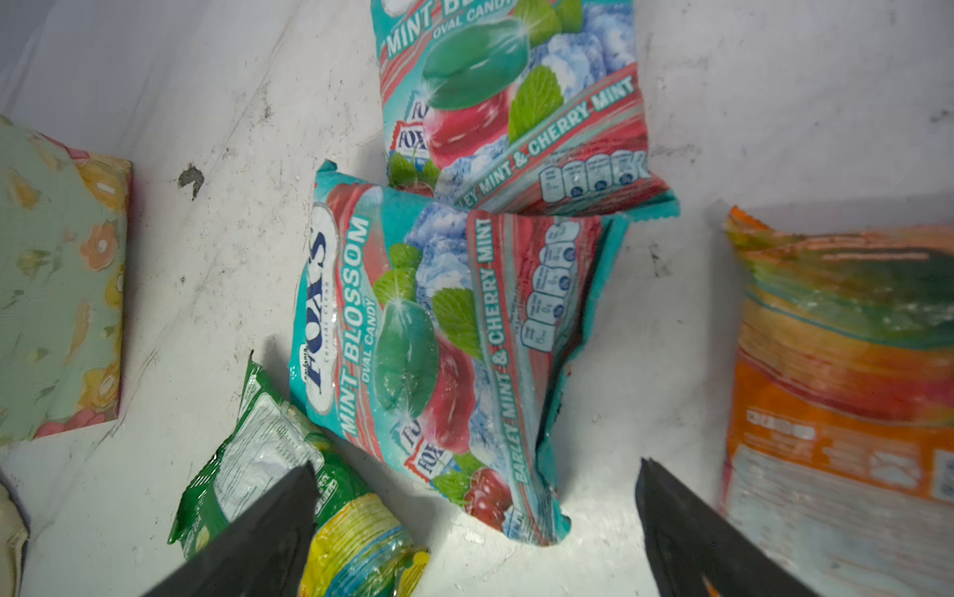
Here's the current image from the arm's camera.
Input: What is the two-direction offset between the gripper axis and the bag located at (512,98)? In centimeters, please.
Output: 1.5 right / 9.2 up
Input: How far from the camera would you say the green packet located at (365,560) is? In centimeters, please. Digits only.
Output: 15.6
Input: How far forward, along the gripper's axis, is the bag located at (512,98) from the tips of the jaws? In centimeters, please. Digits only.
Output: 8.5
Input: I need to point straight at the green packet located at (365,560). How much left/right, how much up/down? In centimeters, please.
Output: 5.0 left / 8.7 down
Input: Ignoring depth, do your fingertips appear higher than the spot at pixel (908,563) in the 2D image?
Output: yes
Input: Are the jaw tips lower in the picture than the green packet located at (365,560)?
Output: no
